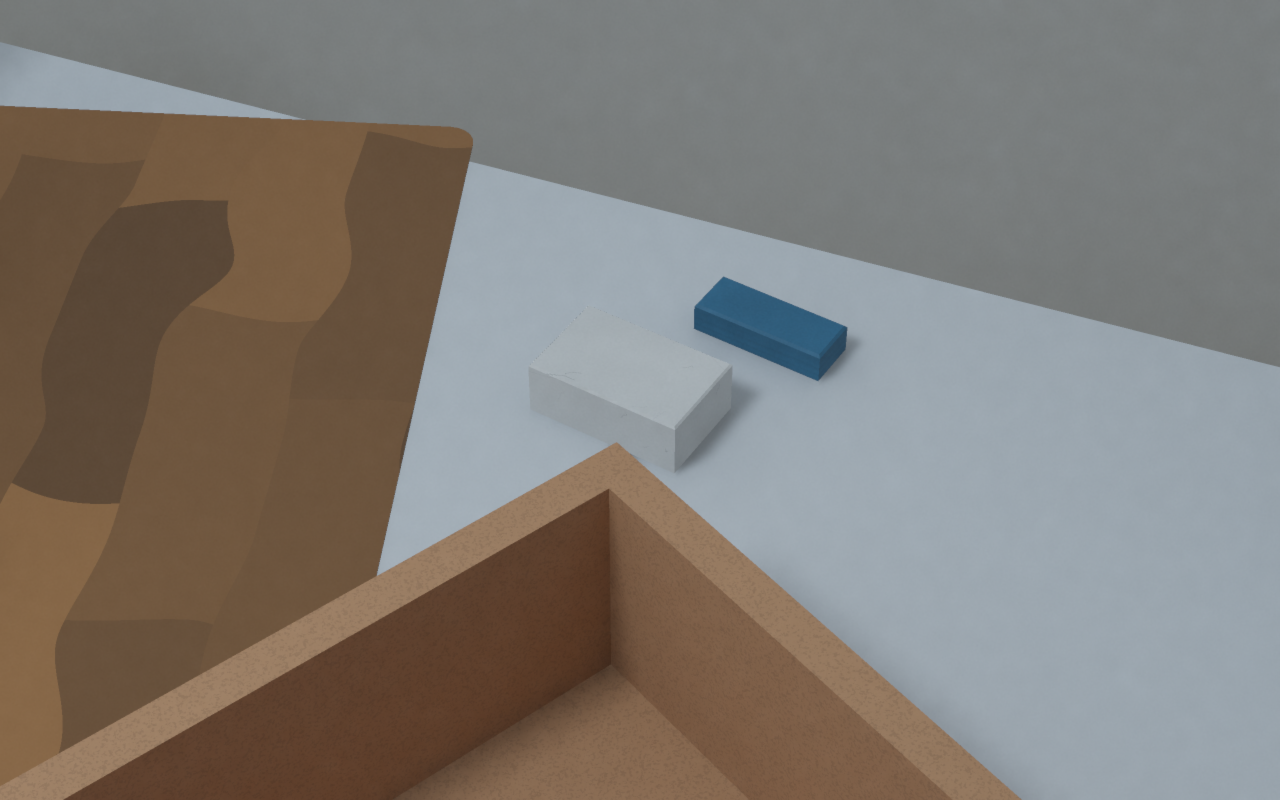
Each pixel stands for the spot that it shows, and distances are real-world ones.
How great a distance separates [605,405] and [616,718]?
113 millimetres

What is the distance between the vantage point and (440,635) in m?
0.54

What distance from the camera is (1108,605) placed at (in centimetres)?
62.4

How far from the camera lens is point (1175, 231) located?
3.136 feet

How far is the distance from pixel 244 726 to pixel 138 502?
163mm

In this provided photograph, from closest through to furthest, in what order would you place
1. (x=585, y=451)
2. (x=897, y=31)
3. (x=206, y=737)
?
(x=206, y=737) → (x=585, y=451) → (x=897, y=31)

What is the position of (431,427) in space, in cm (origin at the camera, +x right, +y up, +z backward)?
(-6.7, -0.9, -67.9)

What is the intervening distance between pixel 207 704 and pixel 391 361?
0.22 meters

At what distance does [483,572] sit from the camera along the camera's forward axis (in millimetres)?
538

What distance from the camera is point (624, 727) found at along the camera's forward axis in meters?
0.59

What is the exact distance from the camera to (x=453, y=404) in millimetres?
687

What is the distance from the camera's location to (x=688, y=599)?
54.5 cm

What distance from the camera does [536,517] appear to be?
546 mm

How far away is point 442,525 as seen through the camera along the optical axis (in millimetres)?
647

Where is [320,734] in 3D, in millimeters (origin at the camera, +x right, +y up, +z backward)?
(-80, -84, -532)

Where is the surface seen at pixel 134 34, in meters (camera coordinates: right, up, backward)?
(-0.271, 0.196, -1.131)

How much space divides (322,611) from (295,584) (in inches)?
4.30

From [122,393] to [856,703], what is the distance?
29.9 centimetres

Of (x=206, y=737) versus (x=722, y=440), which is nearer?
(x=206, y=737)

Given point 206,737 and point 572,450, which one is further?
point 572,450

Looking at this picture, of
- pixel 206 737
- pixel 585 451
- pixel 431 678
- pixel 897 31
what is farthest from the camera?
pixel 897 31

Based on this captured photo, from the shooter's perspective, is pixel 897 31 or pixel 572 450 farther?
pixel 897 31

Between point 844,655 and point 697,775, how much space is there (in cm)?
8.1
